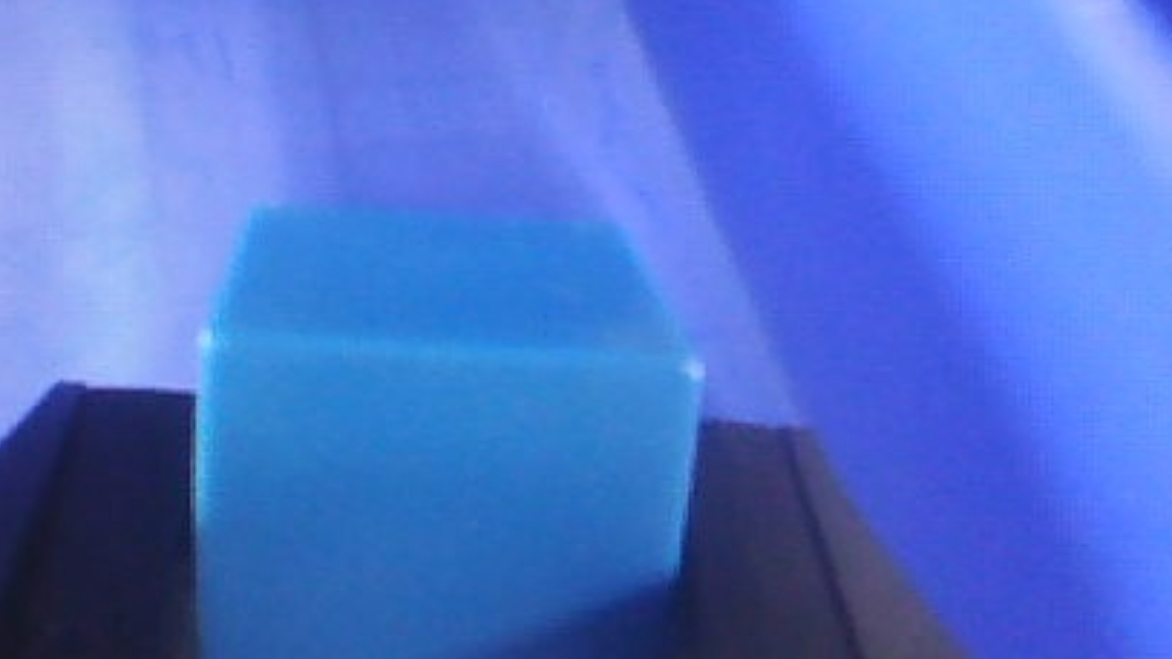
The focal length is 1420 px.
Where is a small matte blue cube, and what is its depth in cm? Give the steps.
Location: (447, 418)
Edge pixels: (198, 488), (684, 507)
Apparent size = √((684 − 198)² + (507 − 488)²) = 486 px
True size ≈ 3.2 cm
Depth = focal length × true size / apparent size = 1420 × 3.2 / 486 = 9.3 cm
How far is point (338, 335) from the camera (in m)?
0.092
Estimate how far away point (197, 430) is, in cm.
9.4
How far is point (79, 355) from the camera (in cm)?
42.2
